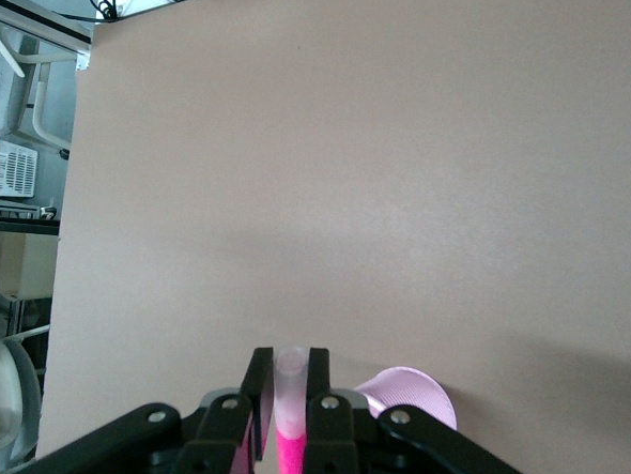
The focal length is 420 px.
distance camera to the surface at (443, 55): 355 millimetres
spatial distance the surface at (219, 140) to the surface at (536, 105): 341 millimetres
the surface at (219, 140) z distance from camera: 500 millimetres
